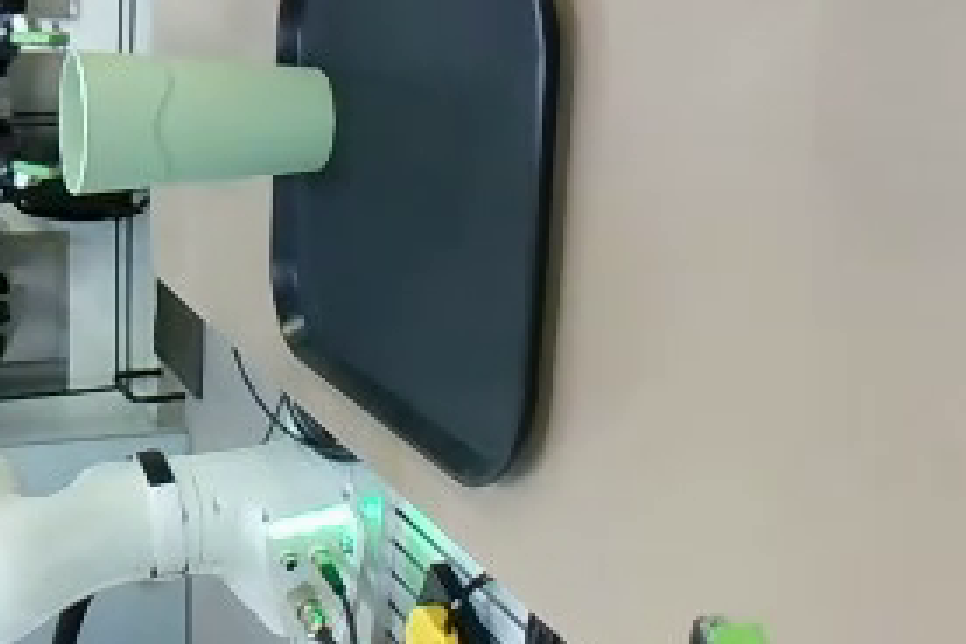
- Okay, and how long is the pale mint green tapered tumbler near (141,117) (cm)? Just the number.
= 16.5
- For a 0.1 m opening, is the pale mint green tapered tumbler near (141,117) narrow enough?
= Yes
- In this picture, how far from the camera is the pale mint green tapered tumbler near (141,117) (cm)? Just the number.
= 71.5
